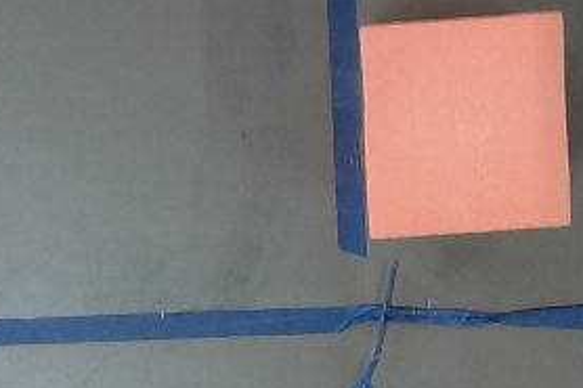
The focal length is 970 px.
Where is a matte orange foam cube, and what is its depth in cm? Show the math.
Pixel: (462, 93)
Endpoints: (460, 19), (471, 230)
Size in pixels = sqrt((471 - 460)^2 + (230 - 19)^2) = 211 px
Physical size: about 6.1 cm
Distance = focal length * physical size / size in pixels = 970 * 6.1 / 211 = 28.0 cm
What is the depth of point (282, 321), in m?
0.351
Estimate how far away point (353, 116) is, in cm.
34.0
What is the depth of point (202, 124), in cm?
34.0
